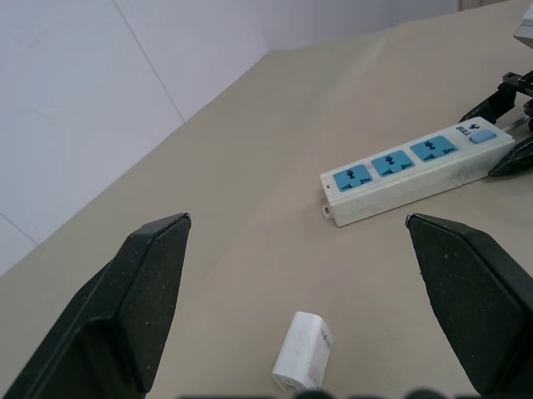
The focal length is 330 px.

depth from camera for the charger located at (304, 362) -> Around 20.4 centimetres.
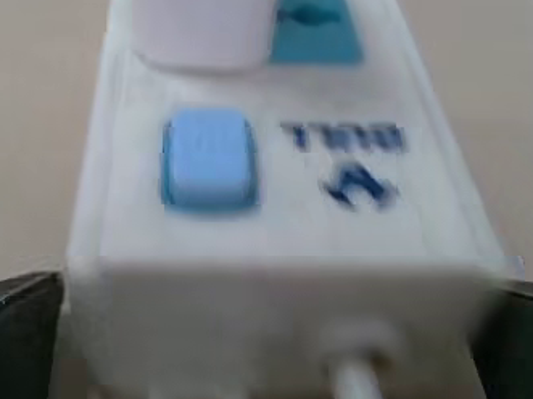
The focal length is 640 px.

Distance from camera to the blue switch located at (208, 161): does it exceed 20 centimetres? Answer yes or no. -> No.
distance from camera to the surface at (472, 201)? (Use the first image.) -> I'd estimate 28.9 centimetres.
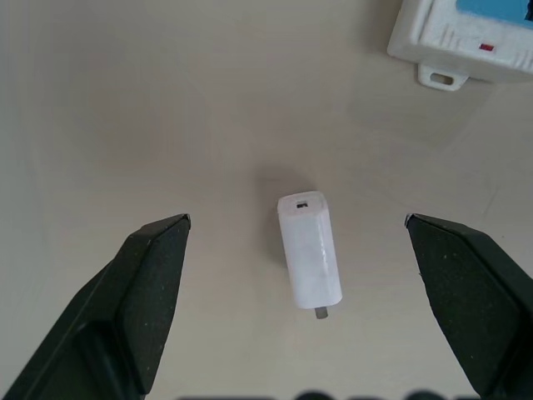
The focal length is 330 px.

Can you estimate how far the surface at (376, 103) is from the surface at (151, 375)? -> roughly 13.7 centimetres
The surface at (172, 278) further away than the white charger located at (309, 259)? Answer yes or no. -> No.
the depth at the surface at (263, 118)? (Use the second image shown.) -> About 10.4 centimetres from the camera.
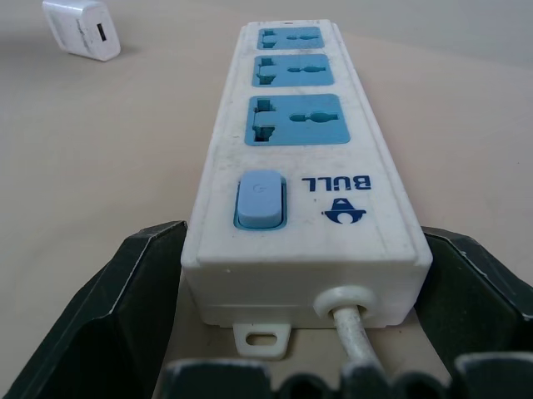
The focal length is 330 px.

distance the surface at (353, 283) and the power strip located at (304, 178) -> Best guess: 2.9 centimetres.
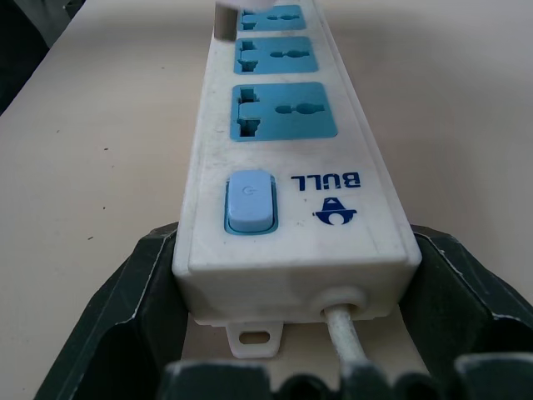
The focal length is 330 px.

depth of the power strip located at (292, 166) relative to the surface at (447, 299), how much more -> 2.3 centimetres.
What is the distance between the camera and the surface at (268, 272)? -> It's 7.1 centimetres away.
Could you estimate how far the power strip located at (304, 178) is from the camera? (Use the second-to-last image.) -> Maybe 8.6 centimetres.
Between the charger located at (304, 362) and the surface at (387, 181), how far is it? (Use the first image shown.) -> I get 18.3 centimetres.
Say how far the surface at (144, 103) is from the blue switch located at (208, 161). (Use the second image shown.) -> It comes to 2.0 centimetres.
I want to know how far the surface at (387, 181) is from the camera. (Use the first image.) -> Approximately 30.9 centimetres.
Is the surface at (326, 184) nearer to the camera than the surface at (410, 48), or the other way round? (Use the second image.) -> The surface at (326, 184), I think.
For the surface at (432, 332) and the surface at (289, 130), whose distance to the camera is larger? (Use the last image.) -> Looks like the surface at (289, 130).
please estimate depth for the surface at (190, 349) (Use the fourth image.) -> It's roughly 9.3 centimetres from the lens.
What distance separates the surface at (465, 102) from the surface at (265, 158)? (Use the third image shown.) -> About 9.4 centimetres.
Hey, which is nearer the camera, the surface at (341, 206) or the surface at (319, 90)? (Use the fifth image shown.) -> Pretty sure it's the surface at (341, 206).
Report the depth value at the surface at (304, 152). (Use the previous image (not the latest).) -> The surface at (304, 152) sits about 9.4 centimetres away.
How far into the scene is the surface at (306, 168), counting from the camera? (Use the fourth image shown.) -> Roughly 8.9 centimetres from the viewpoint.
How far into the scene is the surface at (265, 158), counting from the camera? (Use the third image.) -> I'd say 16.2 centimetres.
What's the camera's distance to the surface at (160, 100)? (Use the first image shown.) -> Looks like 71.7 centimetres.
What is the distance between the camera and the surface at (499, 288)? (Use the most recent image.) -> 6.2 centimetres from the camera.
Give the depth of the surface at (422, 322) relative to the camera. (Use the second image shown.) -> Around 9.5 centimetres.
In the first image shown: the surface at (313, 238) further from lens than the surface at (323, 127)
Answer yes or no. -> No.
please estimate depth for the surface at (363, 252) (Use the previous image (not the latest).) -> It's about 6.9 centimetres away.
